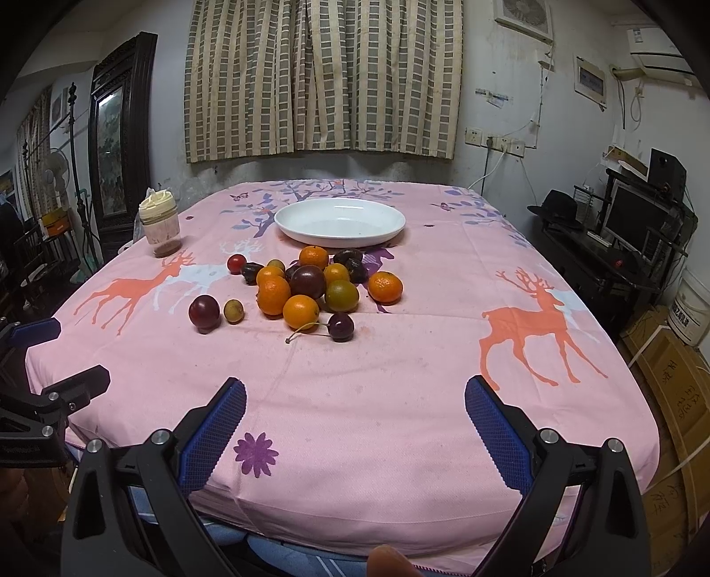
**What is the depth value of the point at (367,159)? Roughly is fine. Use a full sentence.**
The image puts the point at (367,159) at a depth of 125 cm.

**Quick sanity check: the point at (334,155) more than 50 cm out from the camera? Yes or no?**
Yes

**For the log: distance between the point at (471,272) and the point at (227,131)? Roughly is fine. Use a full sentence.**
Measured in 3D, the distance from the point at (471,272) to the point at (227,131) is 142 cm.

